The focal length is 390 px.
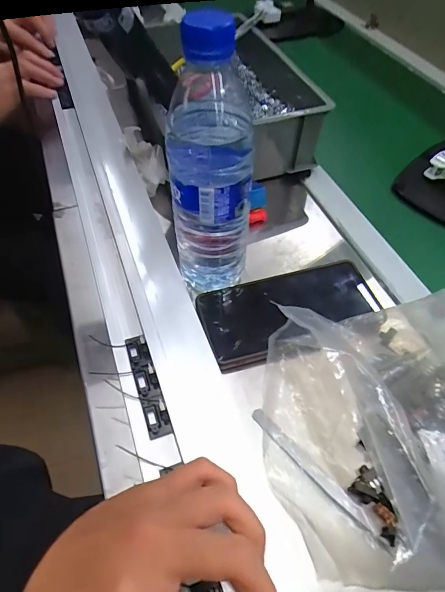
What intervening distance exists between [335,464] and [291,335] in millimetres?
106

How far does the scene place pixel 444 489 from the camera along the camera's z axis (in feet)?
0.84

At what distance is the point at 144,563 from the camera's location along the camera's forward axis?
18.2 cm

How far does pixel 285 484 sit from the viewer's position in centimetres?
28.0

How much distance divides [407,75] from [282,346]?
1.902 feet

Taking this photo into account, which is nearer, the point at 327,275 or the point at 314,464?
the point at 314,464

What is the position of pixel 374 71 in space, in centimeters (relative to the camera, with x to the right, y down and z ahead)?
(25.3, -37.5, 65.6)

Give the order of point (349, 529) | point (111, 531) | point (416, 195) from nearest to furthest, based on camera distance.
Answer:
1. point (111, 531)
2. point (349, 529)
3. point (416, 195)

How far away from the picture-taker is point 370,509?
11.04 inches

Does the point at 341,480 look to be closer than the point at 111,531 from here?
No

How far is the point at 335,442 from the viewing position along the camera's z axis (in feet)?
0.99

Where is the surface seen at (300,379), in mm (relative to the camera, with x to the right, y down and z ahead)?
(65, 69, 327)

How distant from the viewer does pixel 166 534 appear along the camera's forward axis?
196mm

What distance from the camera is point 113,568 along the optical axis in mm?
179

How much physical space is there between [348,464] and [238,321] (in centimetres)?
17.4

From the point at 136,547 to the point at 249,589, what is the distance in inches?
2.36

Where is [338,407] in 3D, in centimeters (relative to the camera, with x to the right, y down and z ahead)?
(9.3, 9.0, 31.5)

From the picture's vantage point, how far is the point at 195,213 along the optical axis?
31.2 cm

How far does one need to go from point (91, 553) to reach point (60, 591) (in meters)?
0.02

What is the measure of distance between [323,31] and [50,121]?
0.56 metres

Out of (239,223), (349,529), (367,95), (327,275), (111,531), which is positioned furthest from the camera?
(367,95)

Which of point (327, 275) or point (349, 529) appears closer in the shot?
point (349, 529)

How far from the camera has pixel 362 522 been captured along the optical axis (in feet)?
0.87
